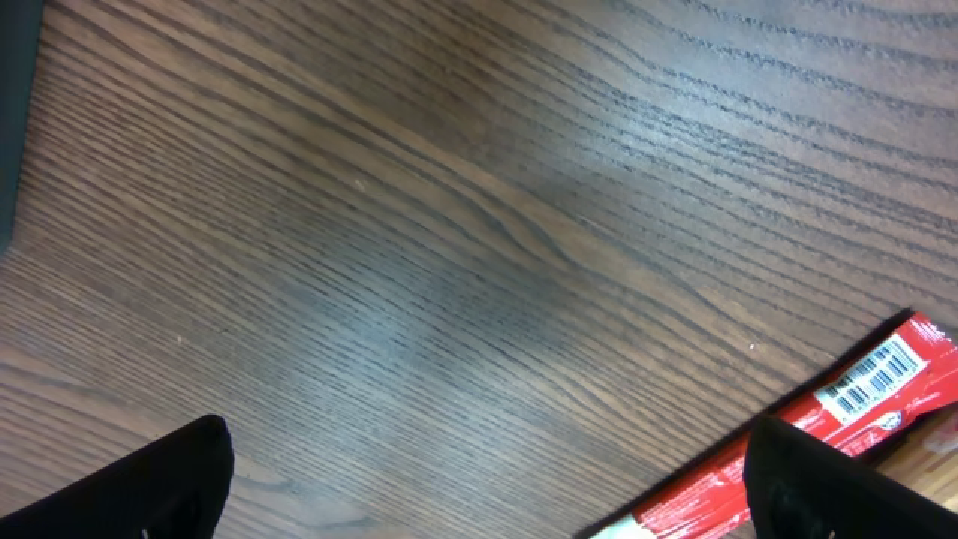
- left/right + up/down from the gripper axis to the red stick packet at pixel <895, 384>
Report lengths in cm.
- 14.4 cm right / 3.6 cm down
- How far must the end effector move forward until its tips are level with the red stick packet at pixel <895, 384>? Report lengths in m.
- 0.062 m
